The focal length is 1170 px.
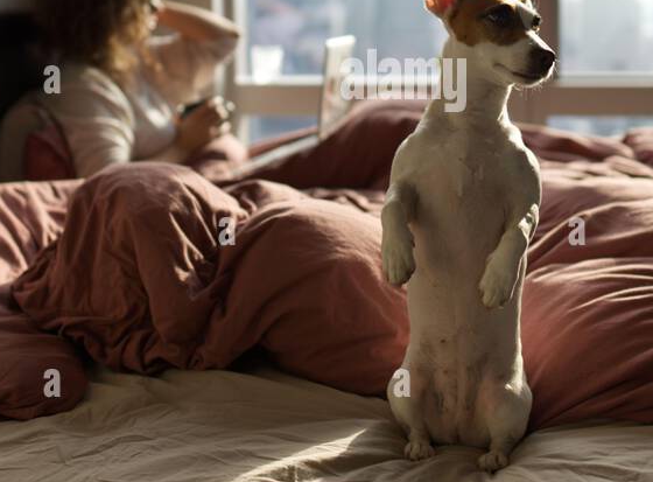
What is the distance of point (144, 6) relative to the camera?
9.73ft

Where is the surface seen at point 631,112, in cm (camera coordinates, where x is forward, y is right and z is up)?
(377, 100, 42)

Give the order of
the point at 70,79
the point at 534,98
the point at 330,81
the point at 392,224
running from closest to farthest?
the point at 392,224
the point at 330,81
the point at 70,79
the point at 534,98

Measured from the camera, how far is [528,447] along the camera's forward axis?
54.7 inches

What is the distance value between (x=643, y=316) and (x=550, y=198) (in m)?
0.53

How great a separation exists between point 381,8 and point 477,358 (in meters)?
2.66

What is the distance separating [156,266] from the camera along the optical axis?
1687 millimetres

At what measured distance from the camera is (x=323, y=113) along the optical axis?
238 cm

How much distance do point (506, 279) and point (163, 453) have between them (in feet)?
1.52

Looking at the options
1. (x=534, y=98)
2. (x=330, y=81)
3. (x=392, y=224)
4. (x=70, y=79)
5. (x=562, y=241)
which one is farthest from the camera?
(x=534, y=98)

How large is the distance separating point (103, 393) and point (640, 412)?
70 cm

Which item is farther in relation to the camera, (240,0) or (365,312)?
(240,0)

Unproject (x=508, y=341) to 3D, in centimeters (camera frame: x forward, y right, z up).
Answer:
(137, 21, -12)

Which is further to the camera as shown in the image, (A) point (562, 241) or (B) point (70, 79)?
(B) point (70, 79)

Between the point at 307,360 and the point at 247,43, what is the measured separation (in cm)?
244

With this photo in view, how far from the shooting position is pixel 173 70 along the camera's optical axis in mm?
3256

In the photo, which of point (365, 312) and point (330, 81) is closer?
point (365, 312)

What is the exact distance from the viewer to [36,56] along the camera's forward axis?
3090mm

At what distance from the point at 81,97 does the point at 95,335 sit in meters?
1.21

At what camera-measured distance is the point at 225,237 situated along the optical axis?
1.77 metres

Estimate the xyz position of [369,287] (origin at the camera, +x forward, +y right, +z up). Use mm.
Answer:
(1634, 60, -64)

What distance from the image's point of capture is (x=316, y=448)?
1.40 metres

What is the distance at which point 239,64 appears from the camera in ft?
12.6
